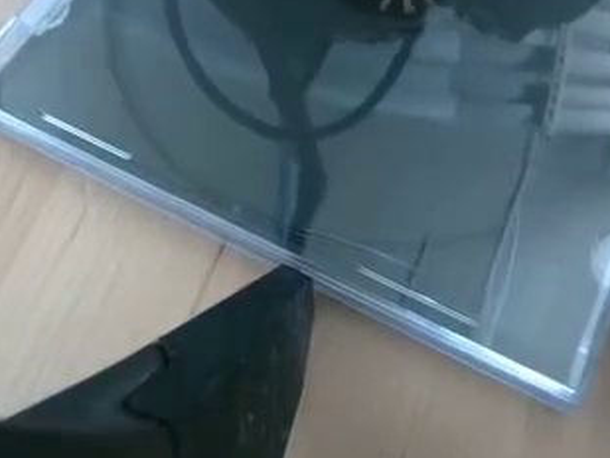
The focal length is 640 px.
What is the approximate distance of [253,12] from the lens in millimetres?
132

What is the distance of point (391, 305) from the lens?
108 millimetres

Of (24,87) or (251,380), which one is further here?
(24,87)

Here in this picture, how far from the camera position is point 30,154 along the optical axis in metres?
0.130

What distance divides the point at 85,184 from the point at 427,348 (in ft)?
0.230

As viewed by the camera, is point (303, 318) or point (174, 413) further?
point (303, 318)

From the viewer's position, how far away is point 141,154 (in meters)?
0.125

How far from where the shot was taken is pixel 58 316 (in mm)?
117

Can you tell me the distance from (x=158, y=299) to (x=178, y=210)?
1.7 centimetres

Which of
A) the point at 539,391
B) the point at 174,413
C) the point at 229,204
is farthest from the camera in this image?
the point at 229,204

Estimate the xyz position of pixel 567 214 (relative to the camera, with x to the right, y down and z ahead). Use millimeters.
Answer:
(47, -3, 108)

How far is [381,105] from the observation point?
0.122m

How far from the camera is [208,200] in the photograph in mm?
120

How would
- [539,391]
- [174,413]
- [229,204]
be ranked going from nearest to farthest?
[174,413]
[539,391]
[229,204]

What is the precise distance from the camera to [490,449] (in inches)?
3.86

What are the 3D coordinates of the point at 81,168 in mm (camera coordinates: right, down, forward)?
(-41, -12, 128)

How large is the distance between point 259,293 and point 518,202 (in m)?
0.049

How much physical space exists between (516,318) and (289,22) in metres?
0.074

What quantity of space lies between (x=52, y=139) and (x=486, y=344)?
0.089 m

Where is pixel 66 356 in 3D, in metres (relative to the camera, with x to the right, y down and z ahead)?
(-0.039, 0.021, 0.114)

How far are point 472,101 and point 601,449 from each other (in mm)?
65

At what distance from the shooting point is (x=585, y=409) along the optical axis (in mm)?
97
